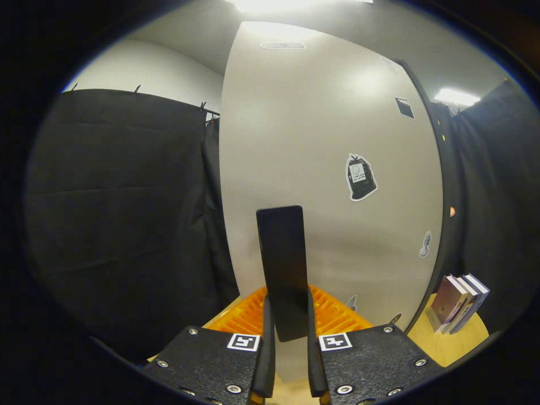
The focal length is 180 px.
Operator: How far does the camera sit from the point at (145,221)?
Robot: 821 mm
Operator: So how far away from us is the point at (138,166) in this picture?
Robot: 808 mm
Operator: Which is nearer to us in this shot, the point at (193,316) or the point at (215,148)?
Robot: The point at (193,316)
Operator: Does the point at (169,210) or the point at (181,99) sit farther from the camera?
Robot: The point at (181,99)
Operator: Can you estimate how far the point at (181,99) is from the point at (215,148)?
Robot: 739 mm
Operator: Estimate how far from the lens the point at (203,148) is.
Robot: 1230 mm
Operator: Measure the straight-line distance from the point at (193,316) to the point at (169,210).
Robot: 781 mm
